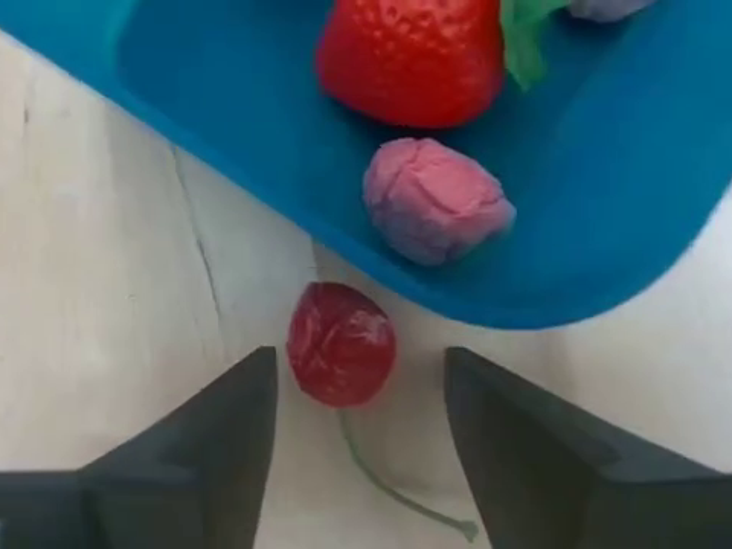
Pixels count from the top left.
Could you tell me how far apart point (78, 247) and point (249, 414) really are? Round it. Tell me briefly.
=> The actual distance between point (78, 247) and point (249, 414) is close to 8cm.
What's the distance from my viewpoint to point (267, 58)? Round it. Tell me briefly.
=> The range from the camera to point (267, 58) is 12cm.
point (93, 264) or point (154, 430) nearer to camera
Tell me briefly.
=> Comparing point (93, 264) and point (154, 430), the smaller distance from the camera belongs to point (154, 430).
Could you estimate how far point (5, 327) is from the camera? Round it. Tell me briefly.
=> Point (5, 327) lies at roughly 12cm from the camera.
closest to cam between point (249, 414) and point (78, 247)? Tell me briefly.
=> Of point (249, 414) and point (78, 247), nearest the camera position is point (249, 414).
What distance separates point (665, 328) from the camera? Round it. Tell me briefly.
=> The depth of point (665, 328) is 11cm.
